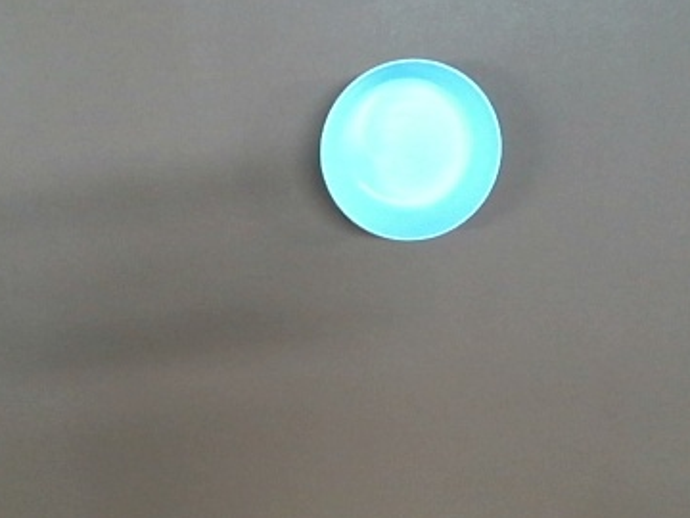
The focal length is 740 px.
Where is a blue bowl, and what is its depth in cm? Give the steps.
Pixel: (413, 127)
Edge pixels: (321, 149), (501, 149)
Size in pixels = 501 - 321 = 180 px
Real size ~ 12.5 cm
Distance = focal length * real size / size in pixels = 740 * 12.5 / 180 = 51.4 cm
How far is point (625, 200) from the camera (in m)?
0.538
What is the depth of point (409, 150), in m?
0.533
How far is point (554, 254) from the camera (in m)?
0.554
